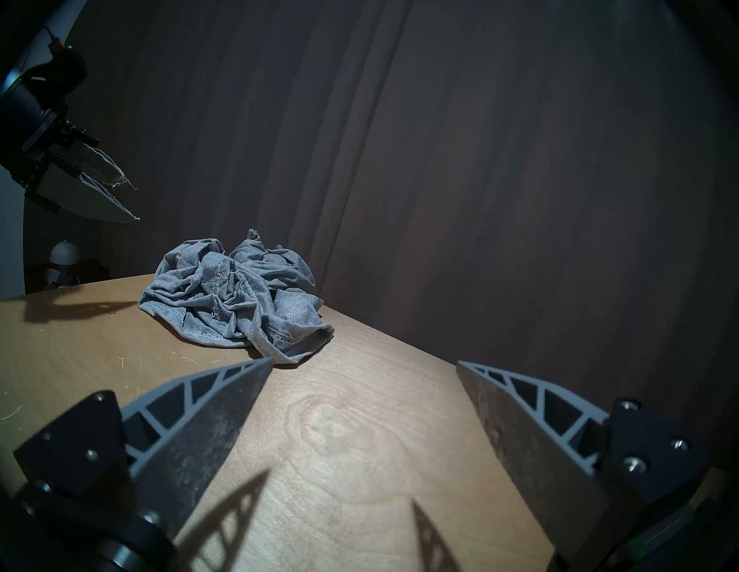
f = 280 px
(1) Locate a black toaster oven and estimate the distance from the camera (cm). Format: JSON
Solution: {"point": null, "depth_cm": null}
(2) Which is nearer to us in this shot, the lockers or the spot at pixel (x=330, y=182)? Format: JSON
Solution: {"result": null}
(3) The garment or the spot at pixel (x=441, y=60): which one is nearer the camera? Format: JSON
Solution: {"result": "garment"}
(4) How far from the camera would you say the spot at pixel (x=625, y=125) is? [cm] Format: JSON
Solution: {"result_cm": 60.4}
